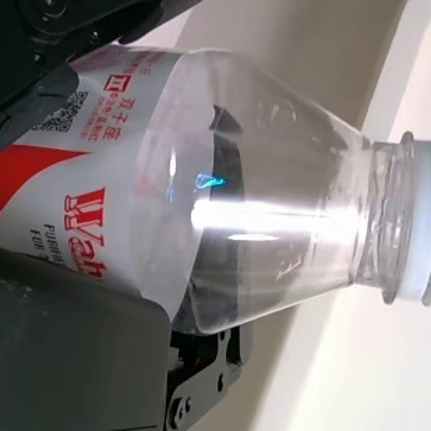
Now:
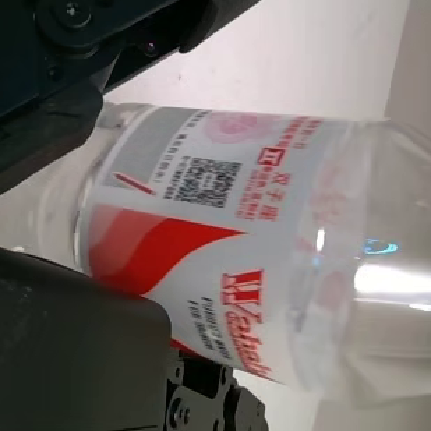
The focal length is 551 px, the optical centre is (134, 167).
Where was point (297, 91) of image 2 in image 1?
out of view
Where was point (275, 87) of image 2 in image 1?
out of view
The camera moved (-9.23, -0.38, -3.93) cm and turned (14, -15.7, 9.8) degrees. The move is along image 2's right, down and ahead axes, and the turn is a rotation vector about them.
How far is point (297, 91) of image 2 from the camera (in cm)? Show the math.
Match in image 1: out of view, so can't triangulate
Depth by eye ≈ 42.9 cm
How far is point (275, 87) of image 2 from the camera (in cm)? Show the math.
Match in image 1: out of view, so can't triangulate
Depth by eye ≈ 38.6 cm
